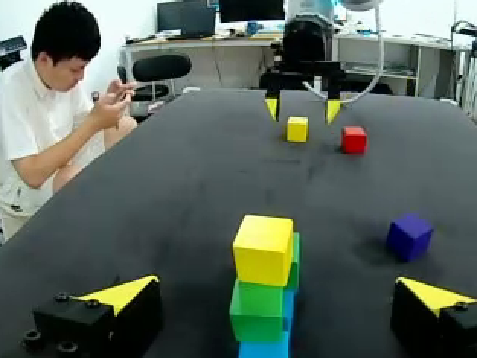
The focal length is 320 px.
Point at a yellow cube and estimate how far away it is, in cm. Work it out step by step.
Position in the image: (265, 238)
Opposite edges: (259, 283), (266, 216)
Size in the image = √((266 − 259)² + (283 − 216)²) = 67 px
Actual size ≈ 4.2 cm
Depth = focal length × actual size / size in the image = 320 × 4.2 / 67 = 20.1 cm
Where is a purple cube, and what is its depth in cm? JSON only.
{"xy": [410, 233], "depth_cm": 26.5}
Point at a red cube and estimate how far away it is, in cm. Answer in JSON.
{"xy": [354, 136], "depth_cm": 46.4}
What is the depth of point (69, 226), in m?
0.321
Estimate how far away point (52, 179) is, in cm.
85.7
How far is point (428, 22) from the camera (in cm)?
254.0
